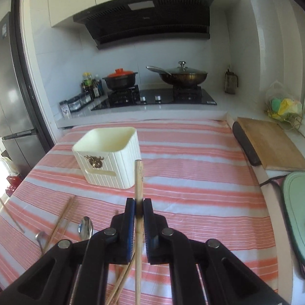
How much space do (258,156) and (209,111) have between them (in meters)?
0.381

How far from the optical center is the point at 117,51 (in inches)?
40.47

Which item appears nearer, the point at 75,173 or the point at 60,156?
the point at 75,173

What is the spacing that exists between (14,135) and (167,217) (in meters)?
1.436

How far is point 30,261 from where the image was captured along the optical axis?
0.194 meters

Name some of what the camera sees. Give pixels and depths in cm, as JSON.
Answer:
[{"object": "pale bamboo chopstick", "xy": [137, 181], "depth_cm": 13.1}]

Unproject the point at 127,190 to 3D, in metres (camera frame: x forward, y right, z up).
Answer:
(0.390, -0.066, -0.102)

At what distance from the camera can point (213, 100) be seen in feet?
2.557

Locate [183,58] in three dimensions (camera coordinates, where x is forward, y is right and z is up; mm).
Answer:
(1009, 266, 752)

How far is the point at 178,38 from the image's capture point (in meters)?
0.912

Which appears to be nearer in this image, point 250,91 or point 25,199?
point 25,199

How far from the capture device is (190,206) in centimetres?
33.1

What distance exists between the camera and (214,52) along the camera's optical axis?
0.920 m

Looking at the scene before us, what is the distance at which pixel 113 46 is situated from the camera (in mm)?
944

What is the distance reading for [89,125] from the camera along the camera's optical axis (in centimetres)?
79.3

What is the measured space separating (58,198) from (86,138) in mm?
208

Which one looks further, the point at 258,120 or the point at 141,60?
the point at 141,60

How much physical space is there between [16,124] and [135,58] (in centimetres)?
113.6
